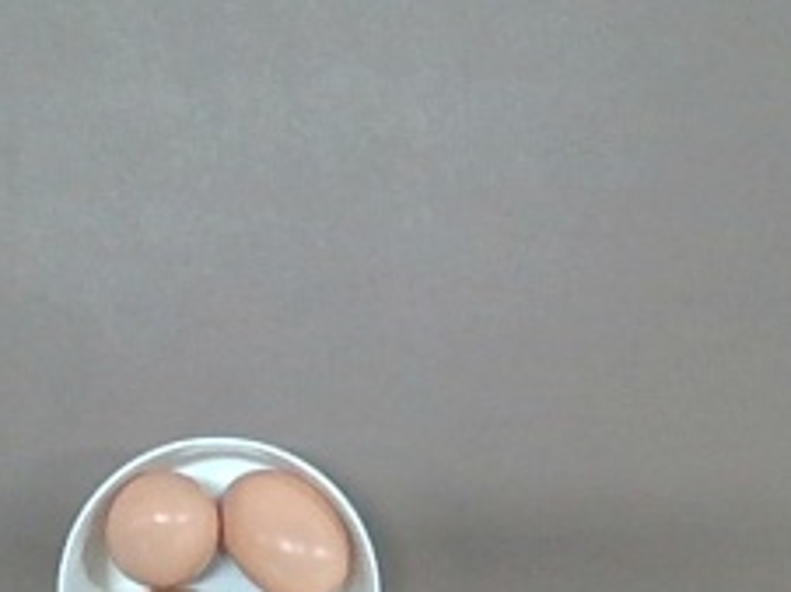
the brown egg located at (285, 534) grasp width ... 5.5 cm
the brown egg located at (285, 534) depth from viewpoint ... 50.0 cm
